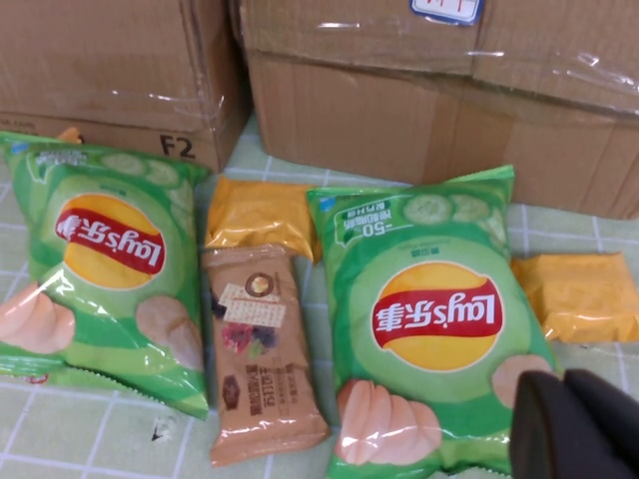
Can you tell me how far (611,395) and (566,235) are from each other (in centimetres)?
34.5

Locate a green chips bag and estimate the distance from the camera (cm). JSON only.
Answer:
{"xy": [429, 319], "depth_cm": 31.5}

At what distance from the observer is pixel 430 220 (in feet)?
1.161

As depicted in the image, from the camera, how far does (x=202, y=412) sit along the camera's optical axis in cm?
32.8

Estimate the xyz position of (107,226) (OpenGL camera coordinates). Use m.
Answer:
(-0.120, 0.015, -0.348)

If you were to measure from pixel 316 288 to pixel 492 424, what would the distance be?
0.486 ft

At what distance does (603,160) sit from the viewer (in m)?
0.389

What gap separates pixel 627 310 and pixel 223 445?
240 mm

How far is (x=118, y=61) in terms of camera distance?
0.395 metres

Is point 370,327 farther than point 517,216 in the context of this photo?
No

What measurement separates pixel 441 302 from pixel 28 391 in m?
0.242

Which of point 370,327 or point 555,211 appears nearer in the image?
point 370,327

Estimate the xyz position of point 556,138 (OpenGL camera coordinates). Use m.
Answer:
(0.151, 0.073, -0.386)

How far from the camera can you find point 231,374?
1.111 feet

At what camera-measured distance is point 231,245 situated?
15.85 inches

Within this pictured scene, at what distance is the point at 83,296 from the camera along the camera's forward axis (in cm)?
32.2

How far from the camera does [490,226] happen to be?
35.0 cm

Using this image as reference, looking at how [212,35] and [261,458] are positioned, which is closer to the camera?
[261,458]
